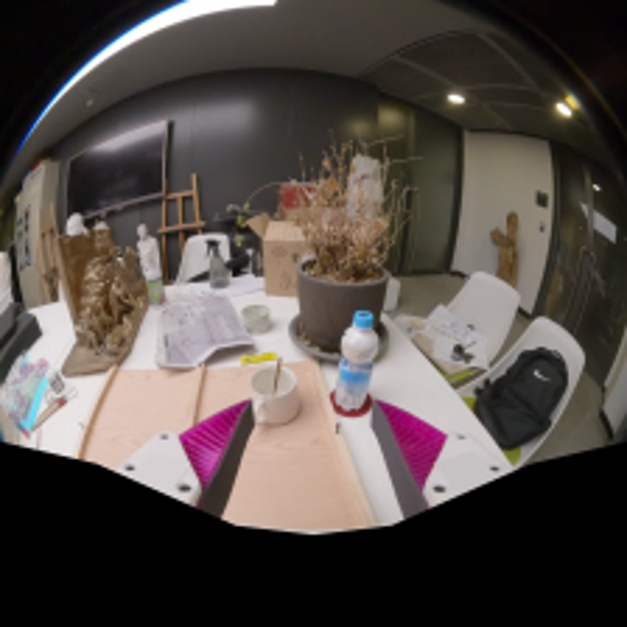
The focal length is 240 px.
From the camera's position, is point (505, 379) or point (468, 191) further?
point (468, 191)

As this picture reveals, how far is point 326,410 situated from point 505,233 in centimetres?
366.3

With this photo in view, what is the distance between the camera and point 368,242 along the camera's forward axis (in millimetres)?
539

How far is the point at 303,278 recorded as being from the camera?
0.544 metres

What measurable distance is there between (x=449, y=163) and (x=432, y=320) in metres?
3.078

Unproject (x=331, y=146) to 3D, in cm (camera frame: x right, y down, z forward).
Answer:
(17.9, -177.1, 218.2)

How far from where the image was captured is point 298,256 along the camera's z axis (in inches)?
33.16

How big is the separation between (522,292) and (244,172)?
12.407 ft

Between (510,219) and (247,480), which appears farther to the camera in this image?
(510,219)

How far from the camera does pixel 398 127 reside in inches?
91.56

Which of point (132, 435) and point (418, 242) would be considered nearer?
point (132, 435)

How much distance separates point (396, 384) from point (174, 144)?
8.857 ft

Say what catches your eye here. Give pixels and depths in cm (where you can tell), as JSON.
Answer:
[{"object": "big dark planter", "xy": [340, 303], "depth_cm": 51.9}, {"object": "water bottle", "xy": [356, 365]}, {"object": "small clear plastic cup", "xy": [256, 317]}]

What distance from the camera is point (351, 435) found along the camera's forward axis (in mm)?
404

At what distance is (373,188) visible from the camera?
1.976 m

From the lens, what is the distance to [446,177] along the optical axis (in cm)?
288.9

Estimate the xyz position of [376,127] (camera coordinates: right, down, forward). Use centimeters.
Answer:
(72.3, -217.5, 218.7)

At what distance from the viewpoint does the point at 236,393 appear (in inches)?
18.89
